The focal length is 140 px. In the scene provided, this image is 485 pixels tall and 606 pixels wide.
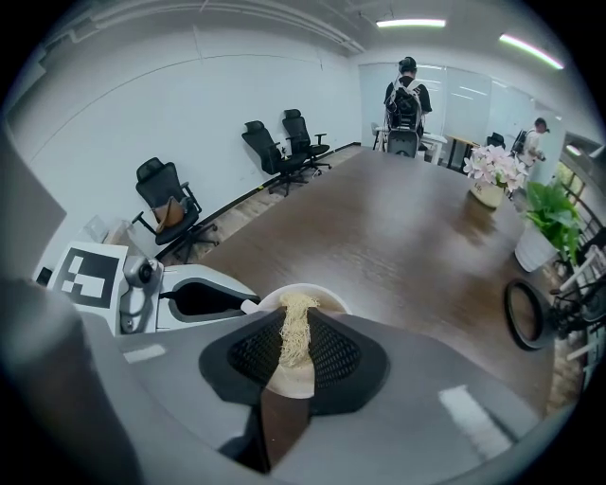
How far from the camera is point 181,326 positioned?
0.292ft

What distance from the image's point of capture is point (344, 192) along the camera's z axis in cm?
38.3

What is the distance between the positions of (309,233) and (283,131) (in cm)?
258.3

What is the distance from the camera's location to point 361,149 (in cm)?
336.6

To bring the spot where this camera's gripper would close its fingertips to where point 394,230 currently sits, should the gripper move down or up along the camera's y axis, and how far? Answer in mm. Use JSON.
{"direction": "up", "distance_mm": 69}

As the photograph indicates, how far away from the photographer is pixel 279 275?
0.23 meters

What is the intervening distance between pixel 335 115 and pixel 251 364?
402.1 cm

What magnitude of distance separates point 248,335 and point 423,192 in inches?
20.08

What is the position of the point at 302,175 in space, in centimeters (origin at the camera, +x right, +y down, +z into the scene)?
(1.8, -108.9, 236.5)

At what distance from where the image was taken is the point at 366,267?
21.6 centimetres

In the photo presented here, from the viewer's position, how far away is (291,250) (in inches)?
10.52

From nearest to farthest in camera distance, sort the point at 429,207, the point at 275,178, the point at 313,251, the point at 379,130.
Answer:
the point at 313,251 → the point at 429,207 → the point at 379,130 → the point at 275,178

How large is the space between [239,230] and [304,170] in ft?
8.34

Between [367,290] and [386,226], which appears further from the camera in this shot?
[386,226]

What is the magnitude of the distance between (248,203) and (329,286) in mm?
2123

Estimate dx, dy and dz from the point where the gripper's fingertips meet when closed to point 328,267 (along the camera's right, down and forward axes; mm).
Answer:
(50, -5, 122)

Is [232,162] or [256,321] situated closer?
[256,321]

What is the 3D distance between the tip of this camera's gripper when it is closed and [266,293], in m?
0.12

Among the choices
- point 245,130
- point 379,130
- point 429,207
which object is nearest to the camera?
point 429,207

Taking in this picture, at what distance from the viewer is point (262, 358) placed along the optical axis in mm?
72

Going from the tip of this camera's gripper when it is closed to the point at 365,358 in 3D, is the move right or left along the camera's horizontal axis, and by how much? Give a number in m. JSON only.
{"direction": "right", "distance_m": 0.033}

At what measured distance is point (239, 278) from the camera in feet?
0.79

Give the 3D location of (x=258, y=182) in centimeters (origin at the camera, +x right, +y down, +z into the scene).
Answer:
(-71.7, -92.7, 222.2)

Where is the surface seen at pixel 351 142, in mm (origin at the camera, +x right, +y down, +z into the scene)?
(1422, -2716, 3492)

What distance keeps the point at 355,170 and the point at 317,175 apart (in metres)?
1.99

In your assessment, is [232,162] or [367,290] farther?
[232,162]

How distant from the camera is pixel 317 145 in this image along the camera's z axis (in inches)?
88.32
